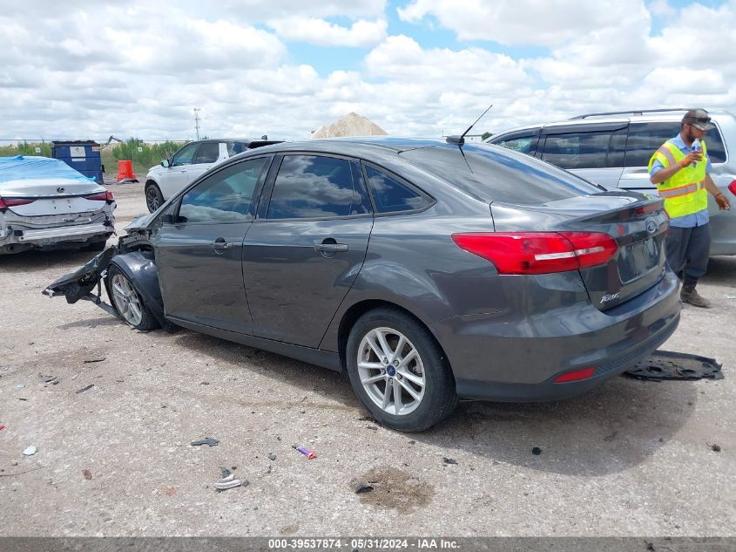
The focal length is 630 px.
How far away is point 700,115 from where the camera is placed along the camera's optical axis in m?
5.70

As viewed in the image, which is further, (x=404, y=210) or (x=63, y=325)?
(x=63, y=325)

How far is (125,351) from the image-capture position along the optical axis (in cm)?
531

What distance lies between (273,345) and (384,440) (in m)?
1.15

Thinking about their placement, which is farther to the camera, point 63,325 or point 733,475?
point 63,325

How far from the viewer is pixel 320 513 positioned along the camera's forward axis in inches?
117

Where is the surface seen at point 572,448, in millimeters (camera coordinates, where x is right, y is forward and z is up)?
(1120, 3453, -944)

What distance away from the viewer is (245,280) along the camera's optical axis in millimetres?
4379

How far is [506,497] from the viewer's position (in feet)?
9.93

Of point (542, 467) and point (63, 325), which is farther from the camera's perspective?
point (63, 325)

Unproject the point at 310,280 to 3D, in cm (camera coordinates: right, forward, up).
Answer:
(-36, 392, -3)

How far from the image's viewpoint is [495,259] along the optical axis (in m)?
3.09

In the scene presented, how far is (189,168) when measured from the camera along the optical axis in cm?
1520

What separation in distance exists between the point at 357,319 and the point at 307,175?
3.40 feet

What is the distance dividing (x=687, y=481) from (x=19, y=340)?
5.46 meters

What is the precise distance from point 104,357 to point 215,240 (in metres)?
1.52

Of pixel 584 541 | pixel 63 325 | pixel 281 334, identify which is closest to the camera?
pixel 584 541

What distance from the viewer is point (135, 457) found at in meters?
3.53

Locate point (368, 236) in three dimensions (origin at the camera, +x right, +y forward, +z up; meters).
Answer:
(0.01, 3.63, 0.23)

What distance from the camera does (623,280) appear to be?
10.8ft

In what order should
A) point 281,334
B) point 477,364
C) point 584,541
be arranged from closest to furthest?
point 584,541 → point 477,364 → point 281,334

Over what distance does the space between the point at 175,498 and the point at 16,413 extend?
1743 millimetres

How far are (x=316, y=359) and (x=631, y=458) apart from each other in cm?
193
